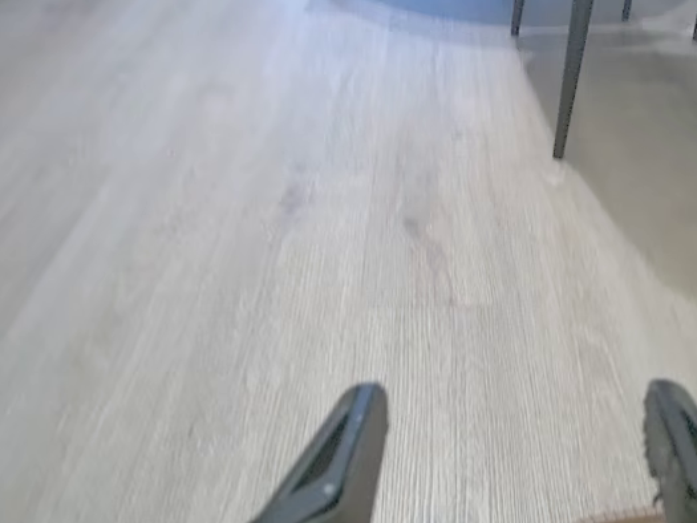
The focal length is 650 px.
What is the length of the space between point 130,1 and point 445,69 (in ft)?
2.515

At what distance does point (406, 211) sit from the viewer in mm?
903

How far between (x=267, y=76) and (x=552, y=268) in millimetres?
708

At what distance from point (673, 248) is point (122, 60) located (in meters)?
1.069

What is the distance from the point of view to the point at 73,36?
1.478 metres

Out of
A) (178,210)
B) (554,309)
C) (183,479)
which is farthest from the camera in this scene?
(178,210)

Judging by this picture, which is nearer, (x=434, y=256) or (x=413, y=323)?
(x=413, y=323)

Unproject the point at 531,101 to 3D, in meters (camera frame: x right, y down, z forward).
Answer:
(0.316, -0.286, 1.119)

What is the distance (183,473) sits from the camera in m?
0.633

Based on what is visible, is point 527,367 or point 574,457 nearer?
point 574,457

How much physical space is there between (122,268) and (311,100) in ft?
1.517

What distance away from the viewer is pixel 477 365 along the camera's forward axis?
67.4 centimetres

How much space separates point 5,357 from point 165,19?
3.114ft

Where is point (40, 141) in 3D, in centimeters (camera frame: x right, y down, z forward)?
(-45.3, -18.0, 115.4)

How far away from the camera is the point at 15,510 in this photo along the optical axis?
634 mm

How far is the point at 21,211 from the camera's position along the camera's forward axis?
3.301 feet

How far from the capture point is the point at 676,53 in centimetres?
121.9

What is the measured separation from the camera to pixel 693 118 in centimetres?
101.8

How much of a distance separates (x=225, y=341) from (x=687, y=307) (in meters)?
0.527

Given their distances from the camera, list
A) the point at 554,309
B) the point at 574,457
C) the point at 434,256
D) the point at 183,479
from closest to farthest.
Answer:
1. the point at 574,457
2. the point at 183,479
3. the point at 554,309
4. the point at 434,256

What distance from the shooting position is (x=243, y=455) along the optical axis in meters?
0.637

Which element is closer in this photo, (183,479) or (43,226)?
(183,479)

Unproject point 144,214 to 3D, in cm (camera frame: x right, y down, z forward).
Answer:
(-26.1, -6.1, 96.9)
